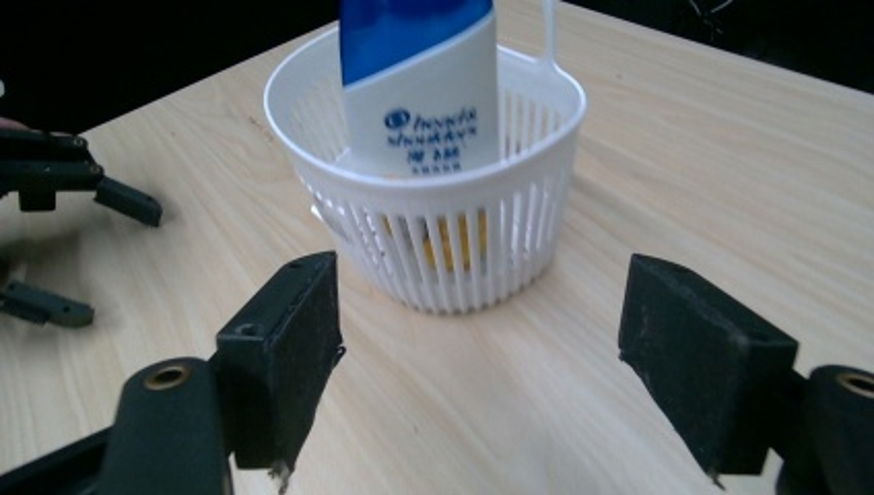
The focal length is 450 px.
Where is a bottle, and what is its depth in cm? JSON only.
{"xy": [417, 44], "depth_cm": 13.9}
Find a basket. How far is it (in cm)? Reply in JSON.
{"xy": [448, 238], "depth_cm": 19.6}
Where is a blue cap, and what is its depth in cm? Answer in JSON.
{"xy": [390, 27], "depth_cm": 13.9}
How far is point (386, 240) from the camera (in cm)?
20.0
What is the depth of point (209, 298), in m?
0.274
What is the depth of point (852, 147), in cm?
28.4
